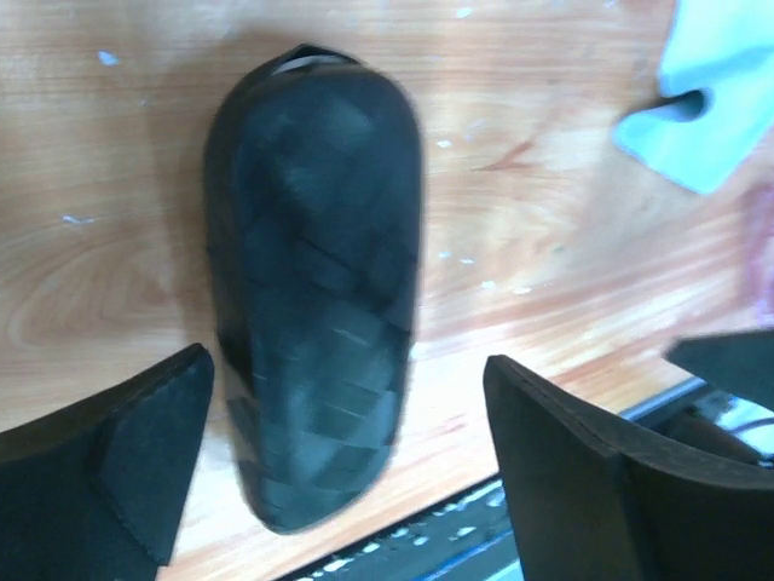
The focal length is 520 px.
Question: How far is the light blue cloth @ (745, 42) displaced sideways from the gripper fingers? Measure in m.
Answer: 0.182 meters right

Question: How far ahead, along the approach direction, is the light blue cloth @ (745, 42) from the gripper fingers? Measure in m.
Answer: 0.167 meters

